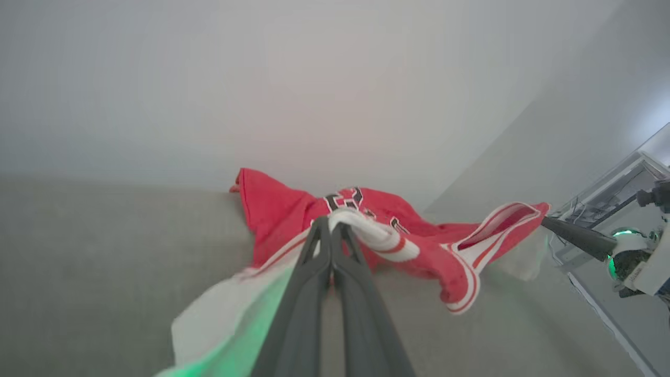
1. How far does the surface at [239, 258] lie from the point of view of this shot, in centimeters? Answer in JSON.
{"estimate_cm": 25.1}
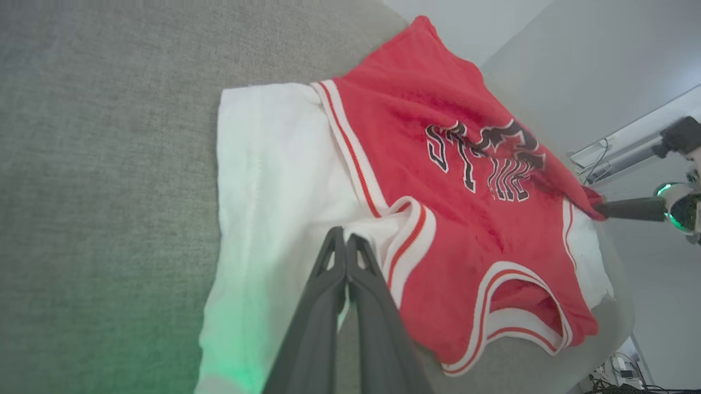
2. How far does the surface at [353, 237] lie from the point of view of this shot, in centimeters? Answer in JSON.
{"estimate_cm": 9.5}
